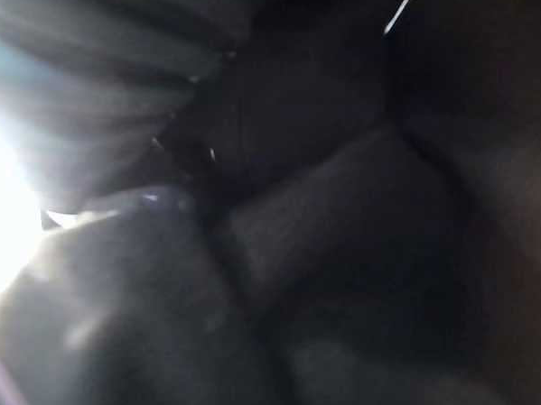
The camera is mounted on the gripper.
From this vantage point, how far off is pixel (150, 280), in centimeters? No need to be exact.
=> 6 centimeters
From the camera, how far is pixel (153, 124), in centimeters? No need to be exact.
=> 7 centimeters
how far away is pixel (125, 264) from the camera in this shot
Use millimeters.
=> 60 millimeters
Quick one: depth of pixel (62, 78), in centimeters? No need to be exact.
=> 7 centimeters
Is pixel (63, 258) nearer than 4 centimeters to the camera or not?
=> no
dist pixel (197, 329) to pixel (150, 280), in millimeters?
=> 15 millimeters
